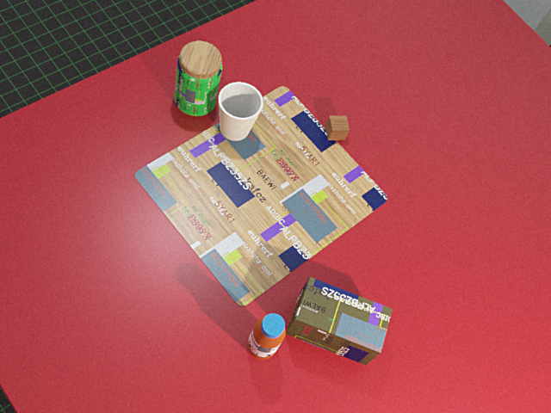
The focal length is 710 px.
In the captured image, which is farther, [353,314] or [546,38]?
[546,38]

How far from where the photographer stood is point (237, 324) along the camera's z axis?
101.8cm

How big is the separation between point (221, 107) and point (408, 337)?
1.471 feet

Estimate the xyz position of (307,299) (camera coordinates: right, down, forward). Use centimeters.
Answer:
(4.5, 12.9, 97.8)

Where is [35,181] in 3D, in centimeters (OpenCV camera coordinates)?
(-36.0, -3.8, 106.3)

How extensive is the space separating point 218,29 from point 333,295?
0.544 m

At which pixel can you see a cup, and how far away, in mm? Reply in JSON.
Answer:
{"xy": [239, 106], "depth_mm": 1153}

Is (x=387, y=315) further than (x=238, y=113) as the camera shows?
No

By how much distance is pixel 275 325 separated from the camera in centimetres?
92.6

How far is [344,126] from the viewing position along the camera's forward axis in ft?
3.843

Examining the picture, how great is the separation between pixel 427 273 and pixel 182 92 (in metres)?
0.477

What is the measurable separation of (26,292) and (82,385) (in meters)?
0.155

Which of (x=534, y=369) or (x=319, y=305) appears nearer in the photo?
(x=319, y=305)

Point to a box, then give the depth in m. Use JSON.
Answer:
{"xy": [339, 321], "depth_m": 0.972}

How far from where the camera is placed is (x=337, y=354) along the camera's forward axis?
3.358 ft

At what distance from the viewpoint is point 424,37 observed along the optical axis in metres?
1.334

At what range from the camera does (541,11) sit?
2.059 metres

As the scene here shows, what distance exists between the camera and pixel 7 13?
2086 millimetres

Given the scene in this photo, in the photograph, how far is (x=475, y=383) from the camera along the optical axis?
3.421 feet
